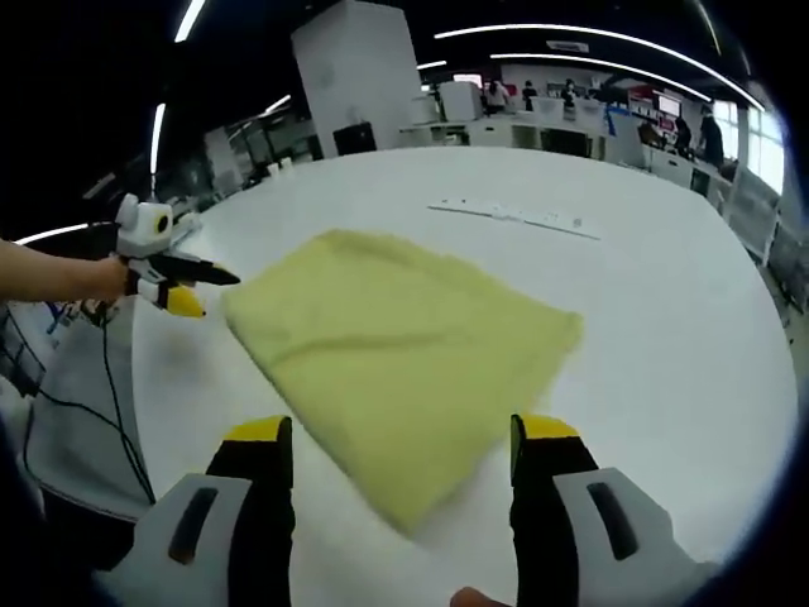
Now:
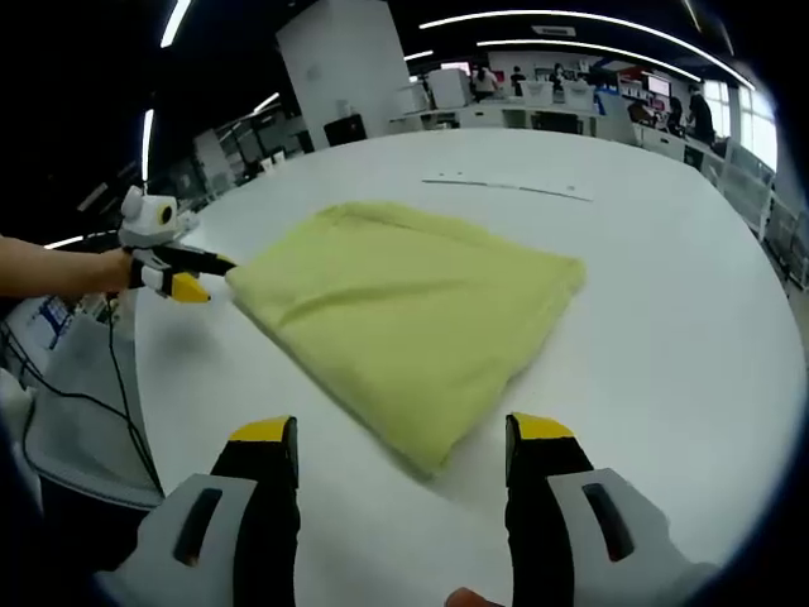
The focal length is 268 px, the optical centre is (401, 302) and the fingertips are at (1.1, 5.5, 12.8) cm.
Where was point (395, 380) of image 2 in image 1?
[382, 438]
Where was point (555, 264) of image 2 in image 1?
[553, 319]
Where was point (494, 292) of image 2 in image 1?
[487, 350]
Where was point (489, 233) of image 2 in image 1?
[489, 277]
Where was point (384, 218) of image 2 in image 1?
[383, 251]
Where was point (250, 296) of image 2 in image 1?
[244, 326]
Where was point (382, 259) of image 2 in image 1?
[377, 301]
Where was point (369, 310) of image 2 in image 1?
[361, 360]
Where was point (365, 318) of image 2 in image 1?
[357, 368]
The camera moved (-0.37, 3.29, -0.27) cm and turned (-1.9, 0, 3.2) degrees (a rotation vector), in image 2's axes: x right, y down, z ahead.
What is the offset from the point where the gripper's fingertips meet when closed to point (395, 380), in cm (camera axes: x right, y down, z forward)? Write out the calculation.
Match in image 1: (382, 438)
Lens distortion: too large to triangulate
Estimated depth ≈ 15.9 cm
Right of the camera = (x − centre x) × depth ÷ focal length = (395 − 401) × 15.9 ÷ 268 = -0.4 cm
Down from the camera = (y − centre y) × depth ÷ focal length = (380 − 302) × 15.9 ÷ 268 = 4.6 cm
From the fingertips = (right, down, depth) − fingertips = (-0.4, 4.6, 15.9) − (1.1, 5.5, 12.8) = (-1.5, -0.9, 3.1) cm
Would closing now pinch that exact spot? no
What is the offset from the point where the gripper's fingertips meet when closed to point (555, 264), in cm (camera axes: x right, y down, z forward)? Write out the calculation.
Match in image 1: (553, 319)
Lens distortion: too large to triangulate
Estimated depth ≈ 20.3 cm
Right of the camera ≈ 13.4 cm
Down from the camera ≈ -3.3 cm
From the fingertips = (right, down, depth) − fingertips = (13.4, -3.3, 20.3) − (1.1, 5.5, 12.8) = (12.3, -8.8, 7.5) cm
Would closing now pinch that exact spot? no
